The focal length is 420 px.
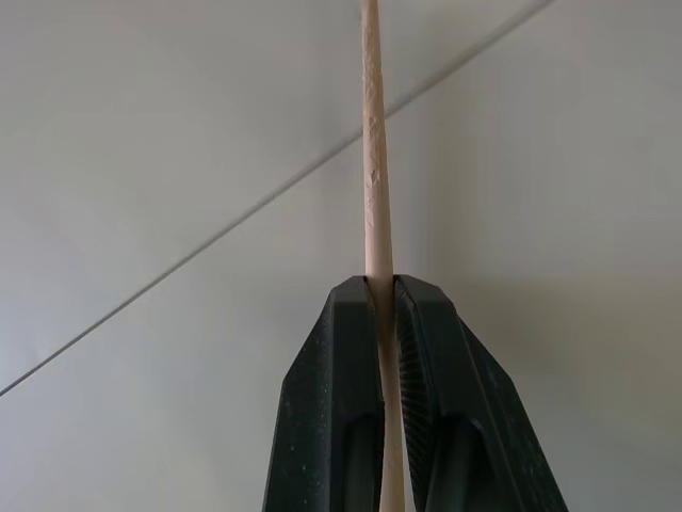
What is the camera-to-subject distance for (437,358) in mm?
65

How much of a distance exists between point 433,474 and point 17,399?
0.476ft

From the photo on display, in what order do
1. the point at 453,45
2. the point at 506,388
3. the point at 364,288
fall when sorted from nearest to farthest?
the point at 506,388
the point at 364,288
the point at 453,45

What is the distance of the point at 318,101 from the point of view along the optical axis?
0.416ft

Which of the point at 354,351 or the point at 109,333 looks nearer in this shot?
the point at 354,351

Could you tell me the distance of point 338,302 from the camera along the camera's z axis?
76mm

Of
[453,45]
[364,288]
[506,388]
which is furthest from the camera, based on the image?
[453,45]

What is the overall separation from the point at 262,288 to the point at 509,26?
104 mm

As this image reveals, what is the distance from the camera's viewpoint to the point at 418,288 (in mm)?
83

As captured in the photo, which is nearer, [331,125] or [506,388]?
[506,388]

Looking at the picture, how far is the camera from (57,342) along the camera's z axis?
5.46 inches

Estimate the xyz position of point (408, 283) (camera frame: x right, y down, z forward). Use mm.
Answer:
(14, 5, 87)

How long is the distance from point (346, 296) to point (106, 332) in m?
0.098

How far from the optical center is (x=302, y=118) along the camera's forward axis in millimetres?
128

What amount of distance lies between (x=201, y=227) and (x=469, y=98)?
8.8 centimetres

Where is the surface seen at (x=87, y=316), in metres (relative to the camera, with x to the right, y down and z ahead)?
(-0.083, 0.019, 0.138)

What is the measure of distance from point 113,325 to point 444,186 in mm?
112

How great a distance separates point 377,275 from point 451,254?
2.3 cm

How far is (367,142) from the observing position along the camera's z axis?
0.110m

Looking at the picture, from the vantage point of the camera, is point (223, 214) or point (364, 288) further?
point (223, 214)

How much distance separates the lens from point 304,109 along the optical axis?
5.04 inches

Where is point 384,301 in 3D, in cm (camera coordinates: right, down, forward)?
(1.0, 0.9, 9.1)

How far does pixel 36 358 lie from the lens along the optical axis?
0.139 m
